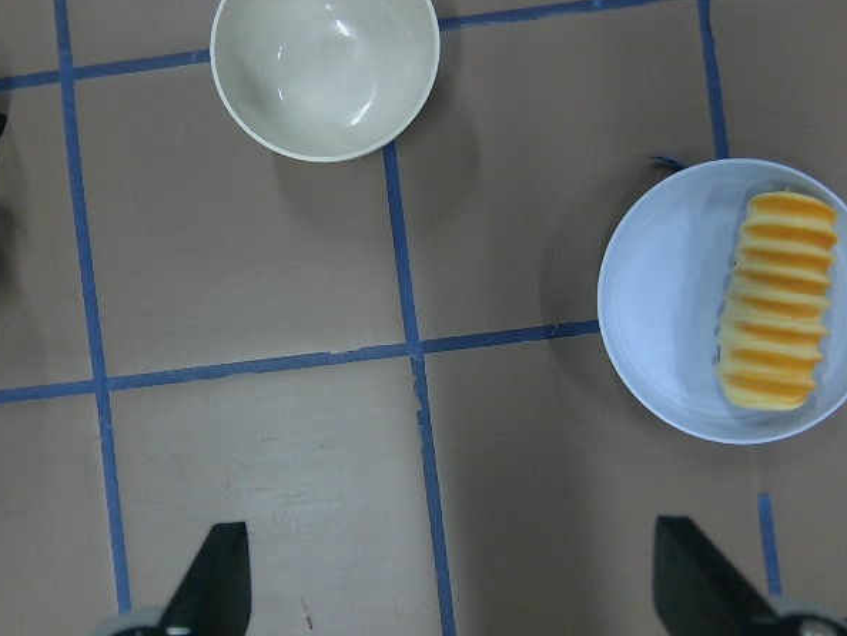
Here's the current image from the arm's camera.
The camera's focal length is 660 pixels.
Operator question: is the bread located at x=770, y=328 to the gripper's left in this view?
No
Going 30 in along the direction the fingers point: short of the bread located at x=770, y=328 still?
No
